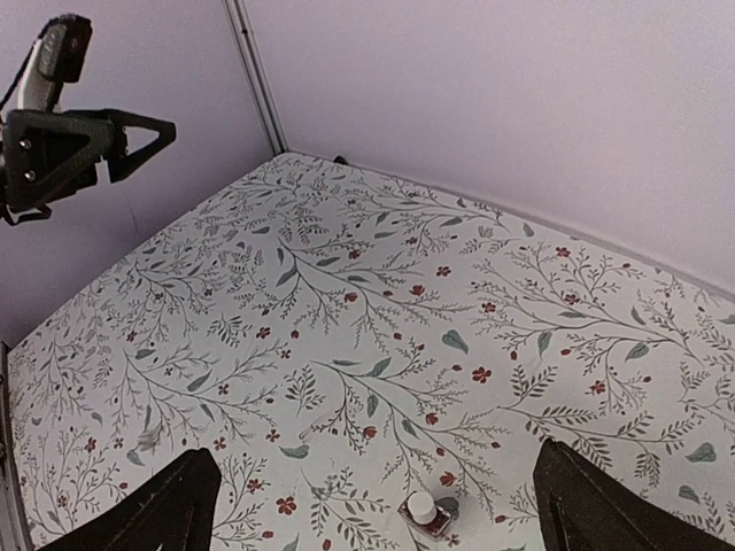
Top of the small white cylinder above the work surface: 0.063 m
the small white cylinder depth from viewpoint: 0.205 m
